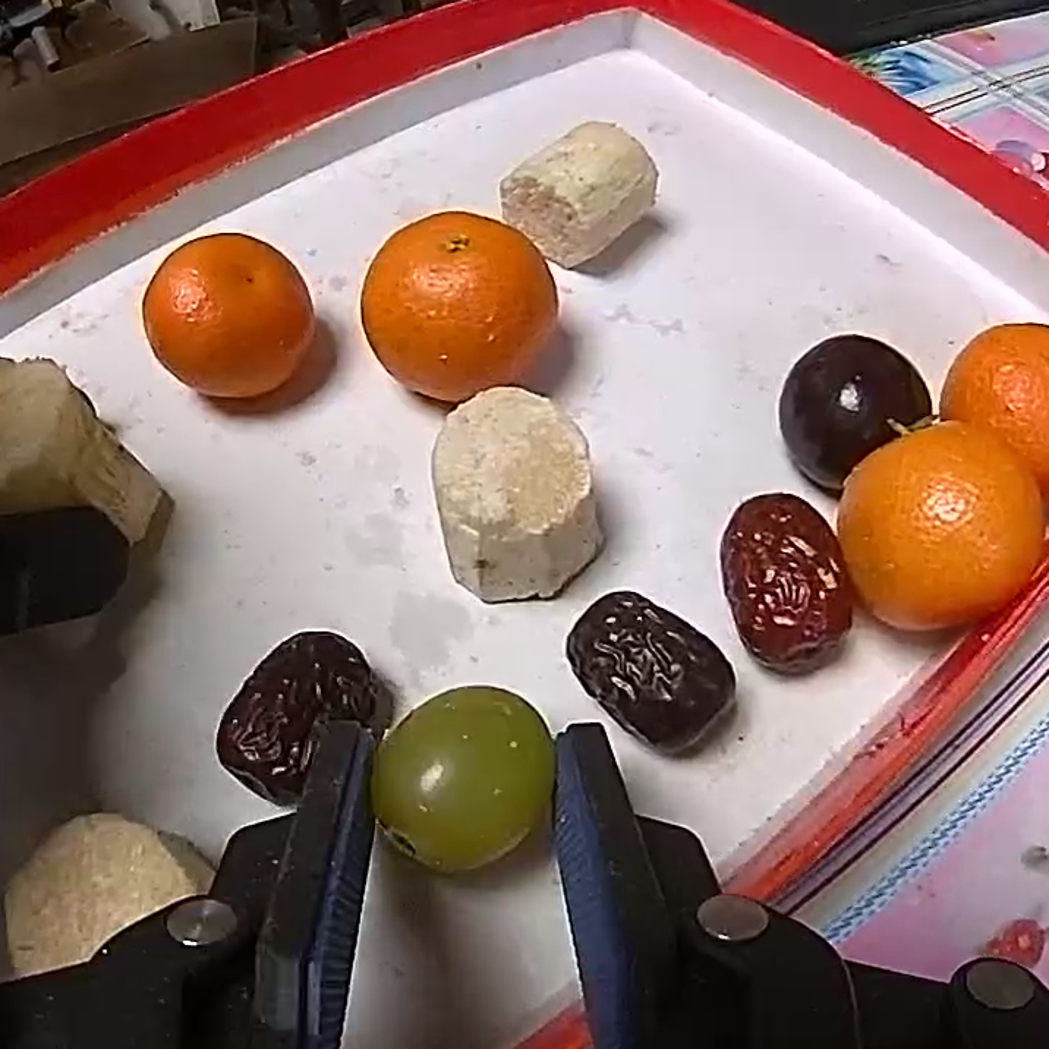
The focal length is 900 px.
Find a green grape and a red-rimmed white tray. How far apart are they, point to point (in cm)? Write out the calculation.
Green grape: pixel (468, 764), depth ≈ 11.3 cm
Red-rimmed white tray: pixel (816, 208), depth ≈ 21.1 cm
Difference across the image ≈ 14.5 cm
Depth difference = 21.1 - 11.3 = 9.8 cm
Distance = sqrt(difference across the image^2 + depth difference^2) = sqrt(14.5^2 + 9.8^2) = 17.5 cm
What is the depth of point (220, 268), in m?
0.16
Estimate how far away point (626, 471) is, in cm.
16.7
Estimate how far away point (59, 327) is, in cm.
20.4
